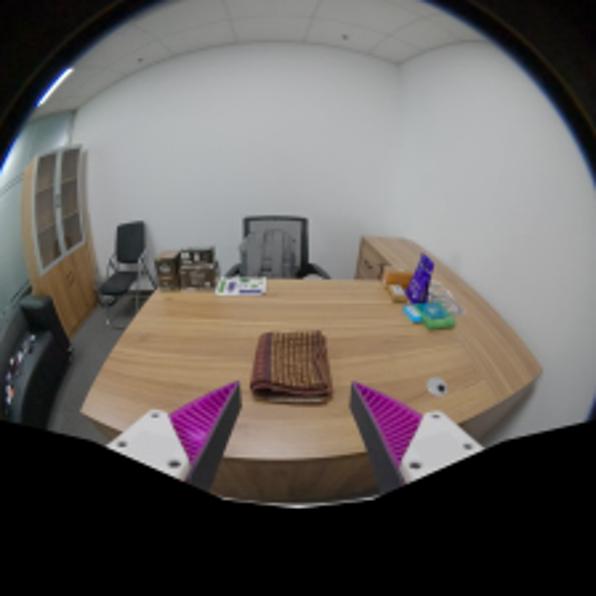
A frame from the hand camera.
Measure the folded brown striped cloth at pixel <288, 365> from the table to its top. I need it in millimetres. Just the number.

51

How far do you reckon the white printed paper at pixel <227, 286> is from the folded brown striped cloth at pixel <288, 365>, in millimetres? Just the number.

503

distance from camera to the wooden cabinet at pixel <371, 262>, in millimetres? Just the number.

1492

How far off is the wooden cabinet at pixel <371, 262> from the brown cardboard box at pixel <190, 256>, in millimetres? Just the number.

1135

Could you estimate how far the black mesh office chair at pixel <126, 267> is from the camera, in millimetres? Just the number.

1886

